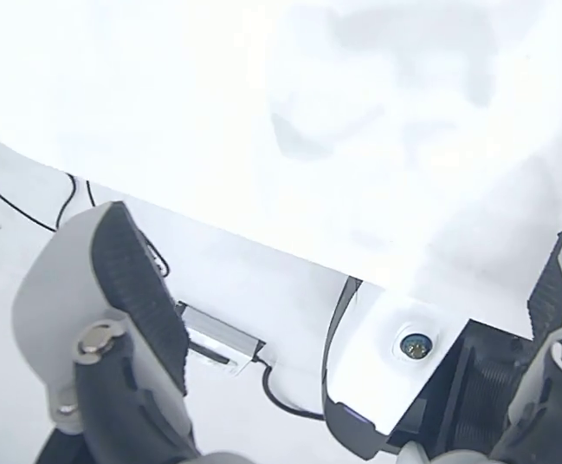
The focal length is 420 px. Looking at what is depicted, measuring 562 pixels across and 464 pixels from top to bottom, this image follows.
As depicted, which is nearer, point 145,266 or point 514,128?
point 145,266

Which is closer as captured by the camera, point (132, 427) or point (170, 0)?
point (132, 427)

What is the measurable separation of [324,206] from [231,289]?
98.8 cm

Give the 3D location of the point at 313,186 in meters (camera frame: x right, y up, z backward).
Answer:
(0.014, 0.019, -0.179)

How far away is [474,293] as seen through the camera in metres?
0.193

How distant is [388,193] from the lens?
17.2 centimetres

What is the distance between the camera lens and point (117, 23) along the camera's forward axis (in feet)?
0.518

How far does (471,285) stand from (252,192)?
0.373ft

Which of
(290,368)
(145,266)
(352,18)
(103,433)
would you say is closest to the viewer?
(103,433)

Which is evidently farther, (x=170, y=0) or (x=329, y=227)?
(x=329, y=227)

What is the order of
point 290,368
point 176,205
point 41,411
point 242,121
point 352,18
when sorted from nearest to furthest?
point 352,18 < point 242,121 < point 176,205 < point 290,368 < point 41,411

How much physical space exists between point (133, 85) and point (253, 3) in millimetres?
61

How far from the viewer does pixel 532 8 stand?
117 millimetres

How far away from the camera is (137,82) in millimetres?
171

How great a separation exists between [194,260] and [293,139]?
0.985 metres

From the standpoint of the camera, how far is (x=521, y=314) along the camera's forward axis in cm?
19.3

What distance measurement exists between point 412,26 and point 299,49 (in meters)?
0.040

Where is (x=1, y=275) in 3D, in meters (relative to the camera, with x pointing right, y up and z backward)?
(-0.813, -0.126, -1.316)

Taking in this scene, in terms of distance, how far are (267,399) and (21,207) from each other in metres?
0.889

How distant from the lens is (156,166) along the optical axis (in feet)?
0.639

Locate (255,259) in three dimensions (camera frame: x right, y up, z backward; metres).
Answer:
(-0.061, -0.069, -1.067)

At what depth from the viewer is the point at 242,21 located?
14.5 cm

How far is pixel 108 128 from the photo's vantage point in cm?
18.8
